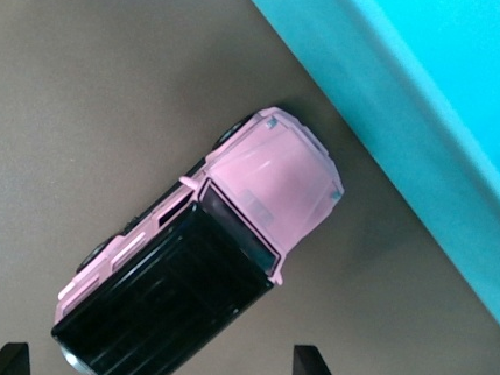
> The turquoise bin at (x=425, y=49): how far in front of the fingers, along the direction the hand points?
About 1.6 inches along the axis.
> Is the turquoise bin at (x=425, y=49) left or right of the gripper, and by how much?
About 4.3 inches to the right.
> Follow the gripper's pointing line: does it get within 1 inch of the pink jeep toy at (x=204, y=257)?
no
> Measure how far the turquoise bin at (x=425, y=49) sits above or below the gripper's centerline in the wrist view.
Go 4.6 inches up.
